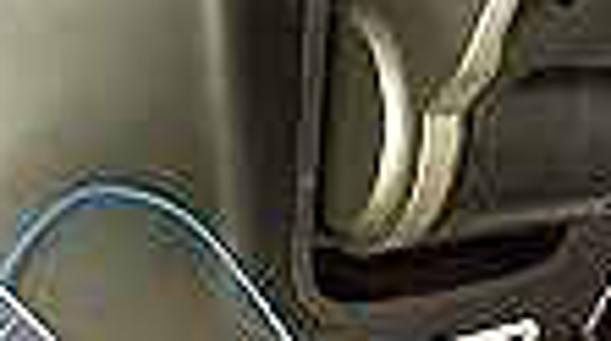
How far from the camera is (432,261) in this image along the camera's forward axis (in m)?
0.329

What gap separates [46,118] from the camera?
216 mm

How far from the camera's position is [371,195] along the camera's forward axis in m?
0.208

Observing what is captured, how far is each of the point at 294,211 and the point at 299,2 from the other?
3.76 inches

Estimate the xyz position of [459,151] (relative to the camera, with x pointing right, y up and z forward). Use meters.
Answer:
(0.060, 0.007, 0.196)

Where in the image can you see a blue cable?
(101, 195)

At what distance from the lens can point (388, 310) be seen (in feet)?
0.923

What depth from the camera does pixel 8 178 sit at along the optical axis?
0.690 feet

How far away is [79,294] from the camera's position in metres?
0.228

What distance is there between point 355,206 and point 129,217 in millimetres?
108

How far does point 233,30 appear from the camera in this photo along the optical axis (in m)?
0.241

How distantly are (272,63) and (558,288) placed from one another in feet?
0.968

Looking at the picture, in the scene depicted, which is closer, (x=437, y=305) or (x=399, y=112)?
(x=399, y=112)

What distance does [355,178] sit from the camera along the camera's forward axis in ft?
0.719

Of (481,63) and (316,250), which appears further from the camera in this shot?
(316,250)

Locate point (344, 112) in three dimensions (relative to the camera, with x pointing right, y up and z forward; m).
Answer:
(0.017, 0.025, 0.224)

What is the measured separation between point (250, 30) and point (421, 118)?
97 millimetres
